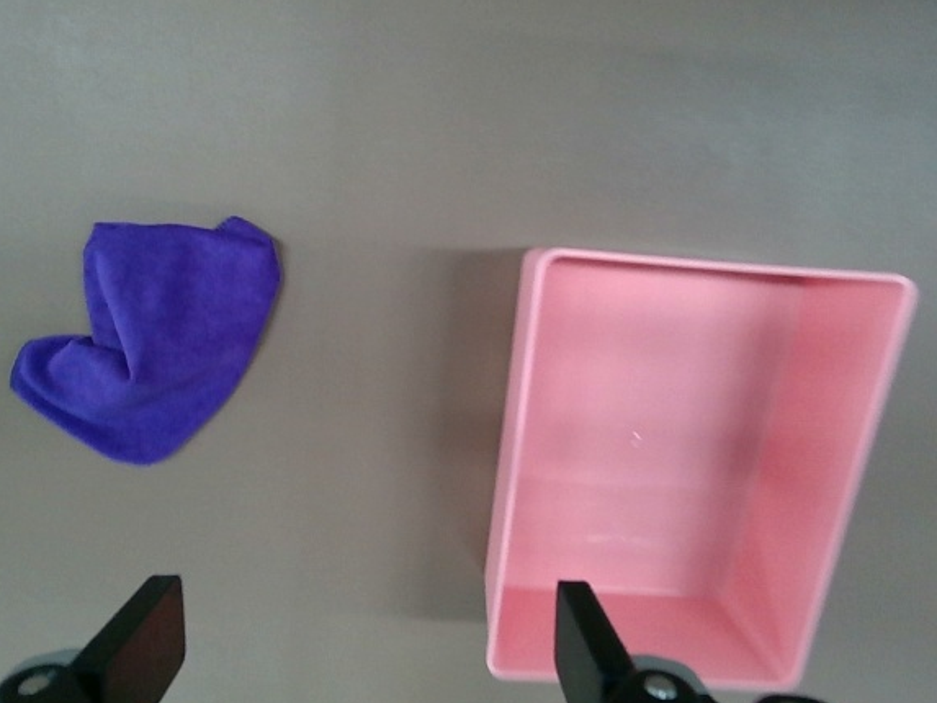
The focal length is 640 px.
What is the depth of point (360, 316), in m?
0.493
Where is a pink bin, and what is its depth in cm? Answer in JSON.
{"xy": [695, 401], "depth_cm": 51.2}
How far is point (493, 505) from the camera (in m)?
0.540
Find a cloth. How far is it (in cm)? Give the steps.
Pixel: (179, 295)
Edge pixels: (84, 284), (240, 376)
Span in the image = √((240 − 84)² + (376 − 284)²) = 181 px
Actual span ≈ 13.3 cm
Distance = focal length × actual span ÷ span in the image = 640 × 13.3 ÷ 181 = 47.0 cm
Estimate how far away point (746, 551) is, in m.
0.542
